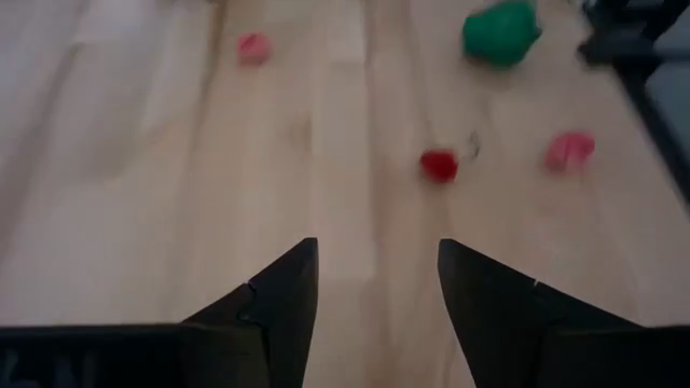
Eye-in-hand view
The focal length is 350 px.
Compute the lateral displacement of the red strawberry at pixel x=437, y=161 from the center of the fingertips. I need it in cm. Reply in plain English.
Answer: Lining my fingers up with the red strawberry at pixel x=437, y=161 takes a sideways move of 5.0 cm to the right.
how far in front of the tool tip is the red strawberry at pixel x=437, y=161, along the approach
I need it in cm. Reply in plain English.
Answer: Looking down the gripper's axis, the fingertips are behind the red strawberry at pixel x=437, y=161 by 13.4 cm.
